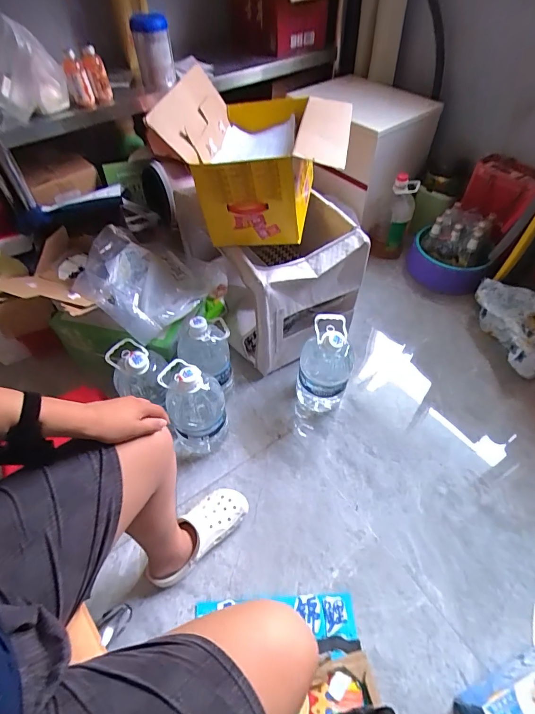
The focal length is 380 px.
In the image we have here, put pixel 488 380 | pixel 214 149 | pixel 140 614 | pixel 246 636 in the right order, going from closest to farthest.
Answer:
pixel 246 636 < pixel 140 614 < pixel 214 149 < pixel 488 380

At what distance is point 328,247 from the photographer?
1.11 meters

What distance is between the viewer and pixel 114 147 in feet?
4.96

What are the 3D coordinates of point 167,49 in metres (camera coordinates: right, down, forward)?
(-0.341, -1.049, 1.282)

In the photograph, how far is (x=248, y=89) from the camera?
145.3cm

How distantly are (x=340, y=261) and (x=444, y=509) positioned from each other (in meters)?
0.75

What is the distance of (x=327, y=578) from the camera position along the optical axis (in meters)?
0.94

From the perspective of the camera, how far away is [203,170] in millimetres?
941

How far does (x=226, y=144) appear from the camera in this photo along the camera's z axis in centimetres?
118.6

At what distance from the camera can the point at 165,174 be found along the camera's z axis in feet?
4.30

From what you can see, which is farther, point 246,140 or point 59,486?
point 246,140

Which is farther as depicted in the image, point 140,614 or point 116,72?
point 116,72

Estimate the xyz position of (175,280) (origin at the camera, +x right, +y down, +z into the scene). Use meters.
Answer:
(-0.272, -0.226, 1.111)

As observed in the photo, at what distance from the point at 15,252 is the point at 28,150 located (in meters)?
0.40

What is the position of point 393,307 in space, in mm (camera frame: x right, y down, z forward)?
(509, -199, 1512)

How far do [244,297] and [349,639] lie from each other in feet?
3.48

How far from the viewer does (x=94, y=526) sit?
0.51 metres

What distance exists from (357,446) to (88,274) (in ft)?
3.01

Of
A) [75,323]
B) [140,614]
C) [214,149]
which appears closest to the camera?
[140,614]

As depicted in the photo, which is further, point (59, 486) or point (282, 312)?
point (282, 312)

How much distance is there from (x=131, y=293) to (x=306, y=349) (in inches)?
19.55

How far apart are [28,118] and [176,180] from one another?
17.97 inches

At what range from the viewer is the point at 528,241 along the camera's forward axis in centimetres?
126.9
